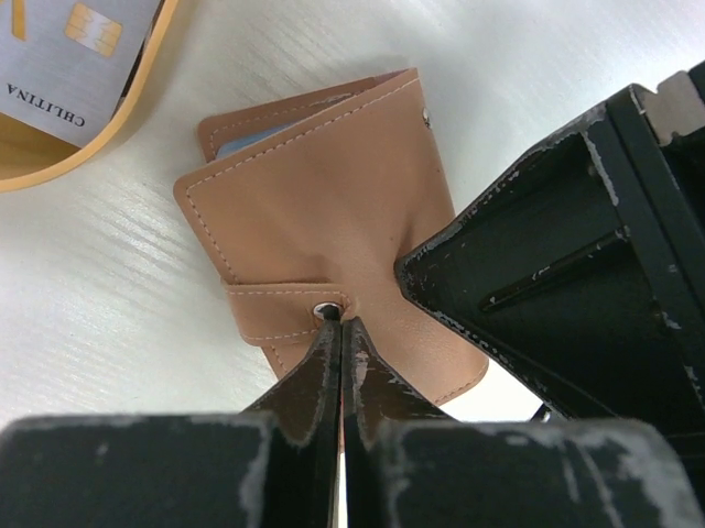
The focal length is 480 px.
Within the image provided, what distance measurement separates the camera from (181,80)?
0.455 feet

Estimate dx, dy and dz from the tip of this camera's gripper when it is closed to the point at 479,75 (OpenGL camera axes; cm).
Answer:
(4.6, 8.3, -1.2)

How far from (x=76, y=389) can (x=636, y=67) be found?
0.752 ft

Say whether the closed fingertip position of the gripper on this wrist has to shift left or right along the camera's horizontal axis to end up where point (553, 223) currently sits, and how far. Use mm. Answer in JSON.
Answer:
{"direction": "right", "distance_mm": 47}

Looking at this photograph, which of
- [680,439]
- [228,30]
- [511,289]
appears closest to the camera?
[680,439]

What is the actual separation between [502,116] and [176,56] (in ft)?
0.36

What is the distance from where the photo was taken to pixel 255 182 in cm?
13.2

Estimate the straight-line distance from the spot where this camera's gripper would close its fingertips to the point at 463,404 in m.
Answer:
0.08

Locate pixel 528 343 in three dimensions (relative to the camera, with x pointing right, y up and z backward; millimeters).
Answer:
(42, -19, -113)

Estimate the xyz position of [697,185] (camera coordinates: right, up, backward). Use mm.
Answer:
(55, 13, -76)

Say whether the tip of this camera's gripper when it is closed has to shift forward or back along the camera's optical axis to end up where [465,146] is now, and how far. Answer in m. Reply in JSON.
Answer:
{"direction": "forward", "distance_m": 0.018}

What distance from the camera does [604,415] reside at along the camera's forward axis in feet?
0.32

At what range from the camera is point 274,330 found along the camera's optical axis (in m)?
0.15

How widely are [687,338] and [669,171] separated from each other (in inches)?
1.05

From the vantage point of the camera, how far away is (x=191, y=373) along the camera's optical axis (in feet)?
0.54

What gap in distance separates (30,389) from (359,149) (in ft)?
0.43

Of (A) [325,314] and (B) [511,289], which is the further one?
(A) [325,314]

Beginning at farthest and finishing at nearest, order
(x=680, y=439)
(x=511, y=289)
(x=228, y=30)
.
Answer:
(x=228, y=30) > (x=511, y=289) > (x=680, y=439)

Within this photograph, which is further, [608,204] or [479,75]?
[479,75]

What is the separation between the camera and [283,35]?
14.2 cm

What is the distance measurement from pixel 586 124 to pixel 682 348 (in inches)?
1.62

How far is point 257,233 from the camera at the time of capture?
0.14 metres

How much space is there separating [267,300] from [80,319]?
0.06m

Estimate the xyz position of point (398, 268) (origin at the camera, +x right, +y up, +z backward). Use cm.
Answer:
(1.4, -0.2, -14.9)

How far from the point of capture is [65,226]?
0.14 metres

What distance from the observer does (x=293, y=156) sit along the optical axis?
0.13 meters

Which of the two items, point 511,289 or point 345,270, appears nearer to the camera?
point 511,289
